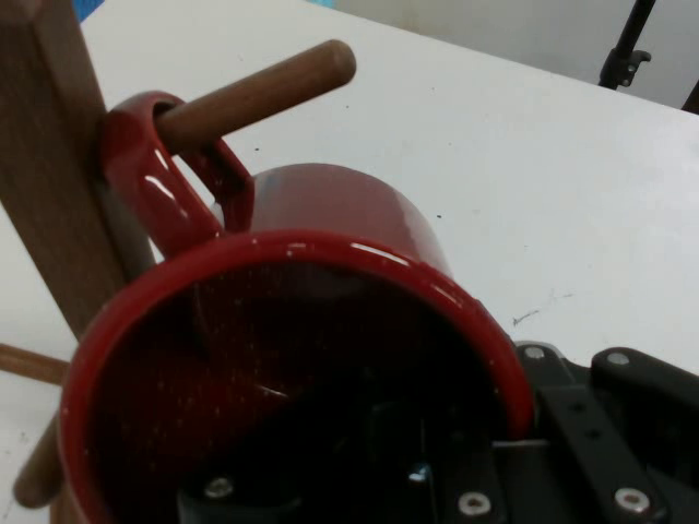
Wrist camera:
Question: Which one is deeper in the image, point column 221, row 253 or point column 564, row 133?
Answer: My answer is point column 564, row 133.

Question: Depth to point column 326, row 23, please. I need it in millimeters.
Answer: Maybe 625 mm.

Question: How much distance lies between point column 176, row 191 and point column 564, row 133, point to point? I need it in millimeters.
Answer: Roughly 474 mm in a straight line.

Question: Point column 570, row 151 is how far from the camera? I need it in millimeters.
Answer: 542 mm or so.

Question: What is the true 3D distance from point column 614, row 123 to point column 570, row 151? I need it in millimeters.
Answer: Estimated: 56 mm.

Question: Under 66 mm from the camera, point column 176, row 191?
Answer: nope

Question: From this vantage point, how far off is point column 614, row 123? I need it in millimeters.
Answer: 564 mm from the camera.

